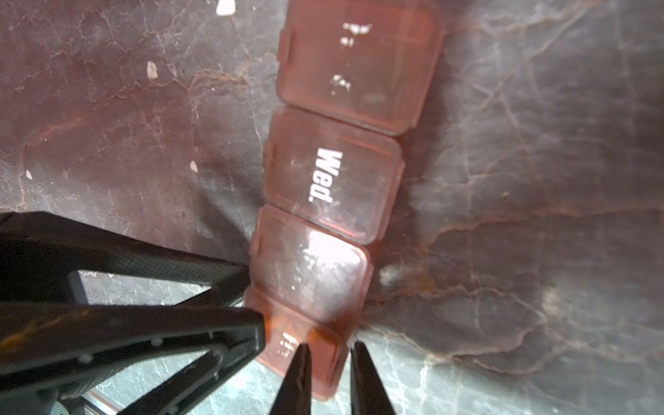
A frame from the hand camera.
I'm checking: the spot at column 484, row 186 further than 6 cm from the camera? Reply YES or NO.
YES
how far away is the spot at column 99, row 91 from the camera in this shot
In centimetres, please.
14.5 cm.
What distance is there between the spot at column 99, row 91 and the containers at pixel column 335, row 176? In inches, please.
Around 5.6 in.
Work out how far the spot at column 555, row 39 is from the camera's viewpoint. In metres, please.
Approximately 0.073 m.
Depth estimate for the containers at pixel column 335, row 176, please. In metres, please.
Maybe 0.080 m.
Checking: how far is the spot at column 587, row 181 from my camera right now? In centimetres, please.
The depth is 7.7 cm.
